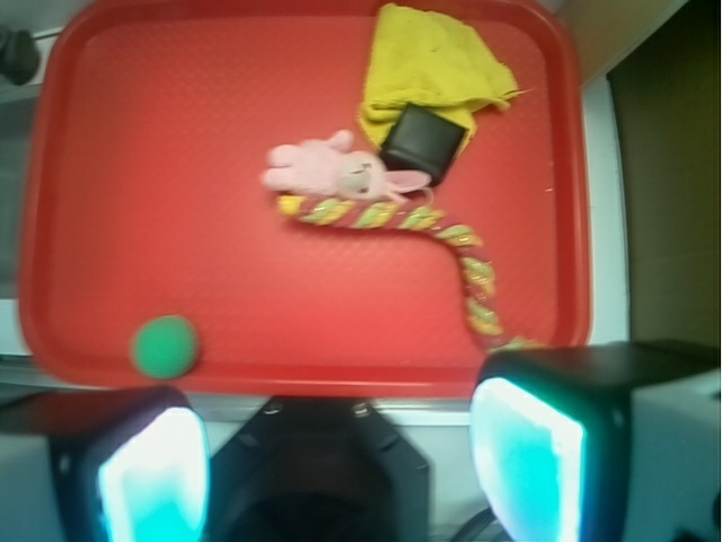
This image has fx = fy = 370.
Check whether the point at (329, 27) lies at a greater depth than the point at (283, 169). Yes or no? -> yes
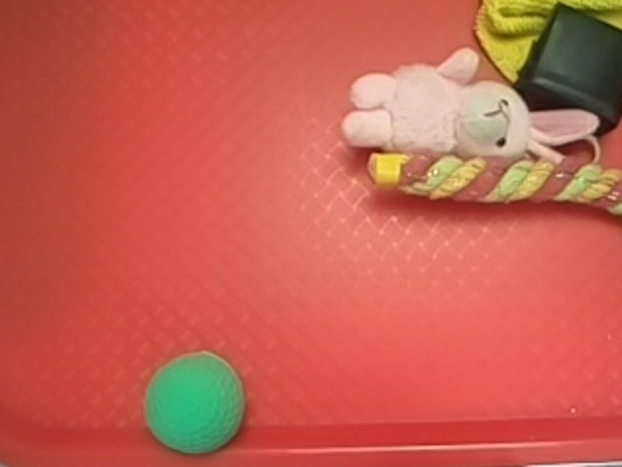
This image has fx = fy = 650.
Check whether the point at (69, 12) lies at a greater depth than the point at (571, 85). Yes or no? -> yes
